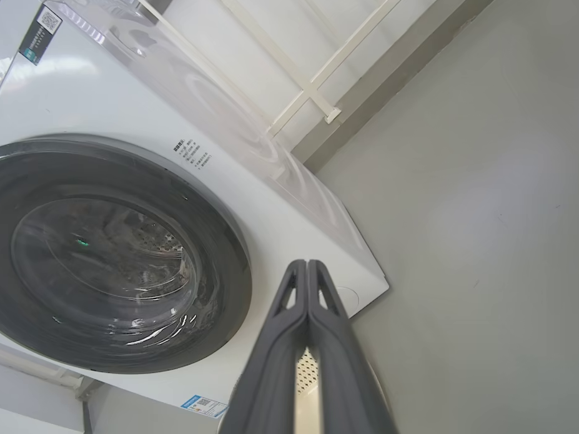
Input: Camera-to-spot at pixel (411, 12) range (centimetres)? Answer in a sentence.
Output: The photo places the spot at pixel (411, 12) at a depth of 131.3 cm.
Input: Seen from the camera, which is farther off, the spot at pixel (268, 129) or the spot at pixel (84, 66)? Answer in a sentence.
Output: Between the spot at pixel (268, 129) and the spot at pixel (84, 66), the more distant from the lens is the spot at pixel (268, 129).
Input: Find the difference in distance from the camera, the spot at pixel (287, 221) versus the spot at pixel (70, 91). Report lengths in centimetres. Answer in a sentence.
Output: The offset in depth of the spot at pixel (287, 221) relative to the spot at pixel (70, 91) is 12.5 cm.
